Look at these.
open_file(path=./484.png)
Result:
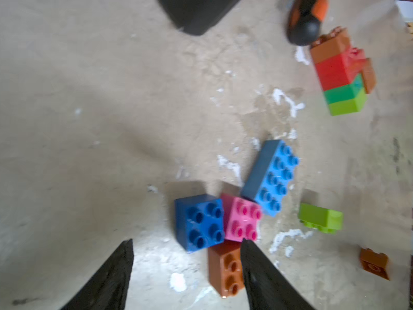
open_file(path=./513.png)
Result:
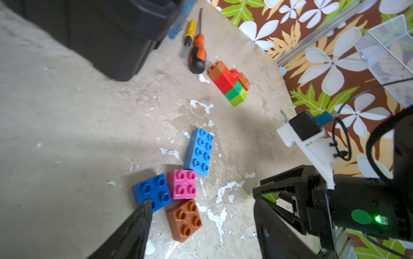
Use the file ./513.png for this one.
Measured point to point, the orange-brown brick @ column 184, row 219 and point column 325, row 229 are 15.7 centimeters apart.
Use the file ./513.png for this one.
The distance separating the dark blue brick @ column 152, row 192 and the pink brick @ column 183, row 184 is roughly 3.8 centimeters.
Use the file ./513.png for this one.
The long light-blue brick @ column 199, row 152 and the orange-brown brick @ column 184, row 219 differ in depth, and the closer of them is the orange-brown brick.
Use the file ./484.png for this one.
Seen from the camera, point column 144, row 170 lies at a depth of 12.2 centimeters.
